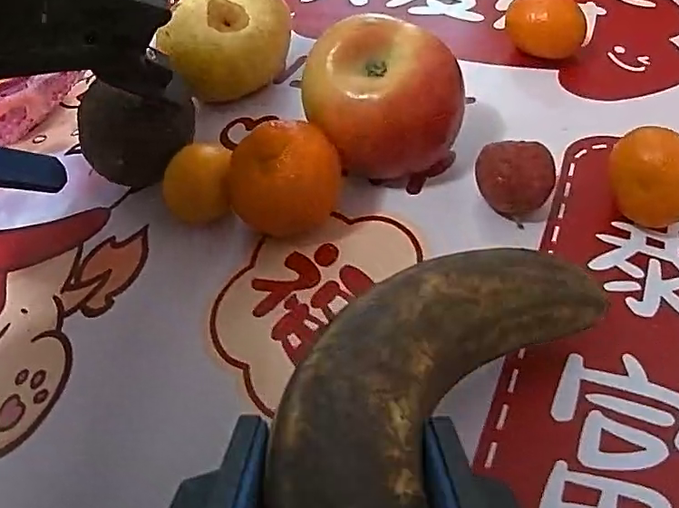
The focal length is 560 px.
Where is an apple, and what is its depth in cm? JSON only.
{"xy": [379, 82], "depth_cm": 19.9}
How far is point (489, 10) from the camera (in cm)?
31.9
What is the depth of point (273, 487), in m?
0.101
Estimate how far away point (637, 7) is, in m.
0.315
